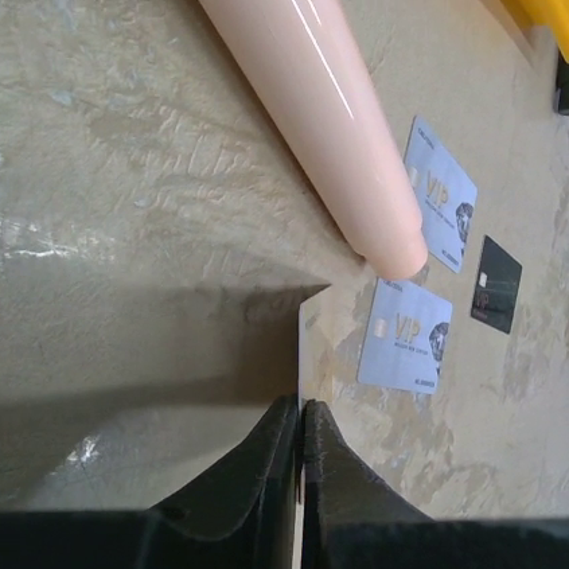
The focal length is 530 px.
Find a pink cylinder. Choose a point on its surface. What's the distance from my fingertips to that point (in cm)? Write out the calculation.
Where the fingertips would meet: at (301, 410), depth ~ 14.8 cm
Pink cylinder: at (322, 104), depth ~ 15.1 cm
Ahead = object depth - fingertip depth = 15.1 - 14.8 = 0.3 cm
Right of the fingertips ~ 0.6 cm
Down from the fingertips ~ -8.8 cm
Total distance = sqrt(ahead**2 + right**2 + down**2) = sqrt(0.3**2 + 0.6**2 + (-8.8)**2) = 8.8 cm
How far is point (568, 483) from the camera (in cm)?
67.7
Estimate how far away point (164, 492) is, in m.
0.160
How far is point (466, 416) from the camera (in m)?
0.349
